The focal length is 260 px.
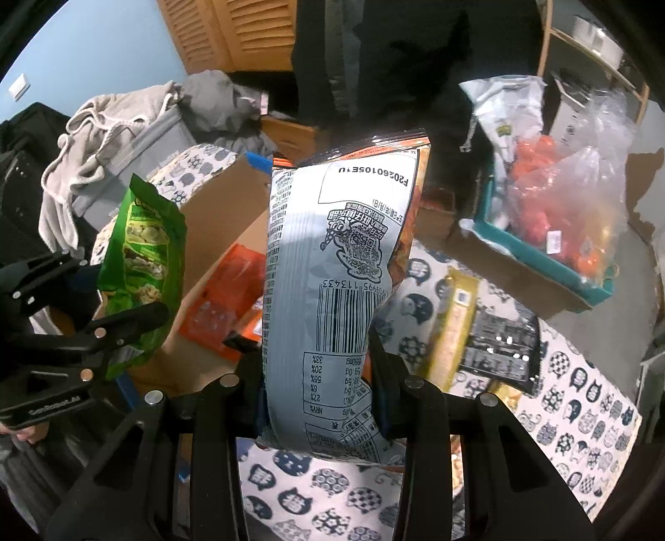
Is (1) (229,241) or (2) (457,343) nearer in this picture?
(2) (457,343)

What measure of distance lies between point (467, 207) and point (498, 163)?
0.427ft

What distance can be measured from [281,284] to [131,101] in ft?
2.700

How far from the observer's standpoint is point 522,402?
21.9cm

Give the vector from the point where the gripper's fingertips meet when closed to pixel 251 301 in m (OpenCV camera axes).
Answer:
(-0.085, 0.002, 0.168)

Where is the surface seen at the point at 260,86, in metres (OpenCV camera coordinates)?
(-0.236, -0.698, 0.782)

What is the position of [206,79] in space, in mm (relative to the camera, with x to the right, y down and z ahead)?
(-374, -616, 601)

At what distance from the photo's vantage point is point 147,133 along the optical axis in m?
0.419

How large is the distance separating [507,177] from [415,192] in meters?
0.437

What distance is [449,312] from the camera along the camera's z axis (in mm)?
249

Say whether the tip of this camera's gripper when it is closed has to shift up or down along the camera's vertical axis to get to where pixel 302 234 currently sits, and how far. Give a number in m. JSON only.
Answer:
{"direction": "up", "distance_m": 0.048}

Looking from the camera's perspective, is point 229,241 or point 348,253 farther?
point 229,241

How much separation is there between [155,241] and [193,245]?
199mm

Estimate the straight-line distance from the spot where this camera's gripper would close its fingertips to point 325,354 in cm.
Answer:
5.8

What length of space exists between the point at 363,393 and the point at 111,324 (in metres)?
0.132

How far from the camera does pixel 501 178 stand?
1.218ft

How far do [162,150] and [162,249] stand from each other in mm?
511

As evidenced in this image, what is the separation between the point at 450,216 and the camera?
1.934 ft

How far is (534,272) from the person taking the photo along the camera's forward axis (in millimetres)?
346

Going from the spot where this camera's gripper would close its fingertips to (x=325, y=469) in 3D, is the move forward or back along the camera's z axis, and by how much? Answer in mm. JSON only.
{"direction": "forward", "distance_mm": 87}

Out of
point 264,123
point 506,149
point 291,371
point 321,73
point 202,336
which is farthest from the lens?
point 264,123

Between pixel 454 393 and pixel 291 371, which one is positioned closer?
pixel 291 371

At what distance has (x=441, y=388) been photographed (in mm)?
220

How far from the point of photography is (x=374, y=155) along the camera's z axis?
92mm

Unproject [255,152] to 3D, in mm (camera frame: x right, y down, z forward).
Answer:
(-241, -426, 846)

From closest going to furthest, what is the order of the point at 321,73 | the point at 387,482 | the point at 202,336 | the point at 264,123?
the point at 387,482, the point at 202,336, the point at 321,73, the point at 264,123

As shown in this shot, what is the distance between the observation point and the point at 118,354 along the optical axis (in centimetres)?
11.9
